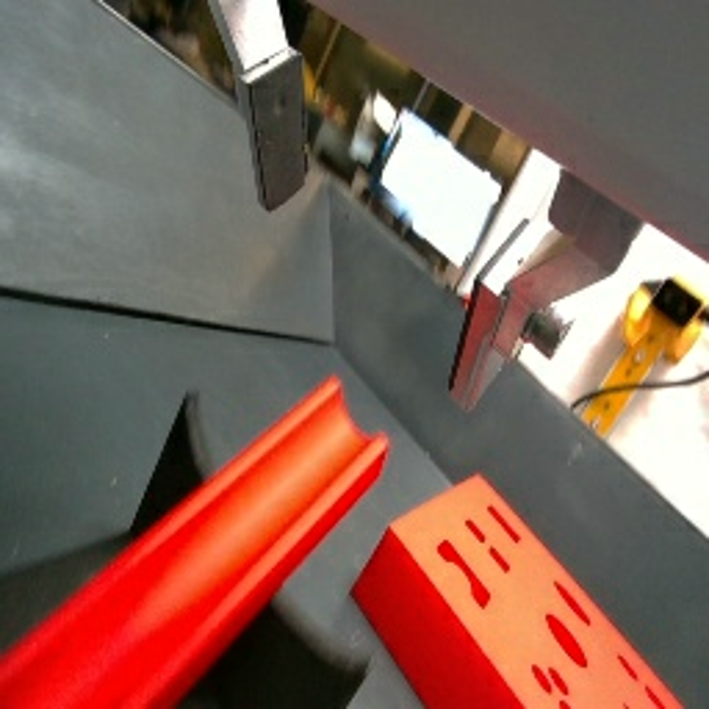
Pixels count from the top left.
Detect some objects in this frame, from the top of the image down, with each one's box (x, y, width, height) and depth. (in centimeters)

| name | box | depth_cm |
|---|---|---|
| yellow tool | [582, 277, 124, 161] | 52.1 |
| red plastic channel | [0, 379, 388, 330] | 15.1 |
| red block with holes | [352, 476, 329, 233] | 27.6 |

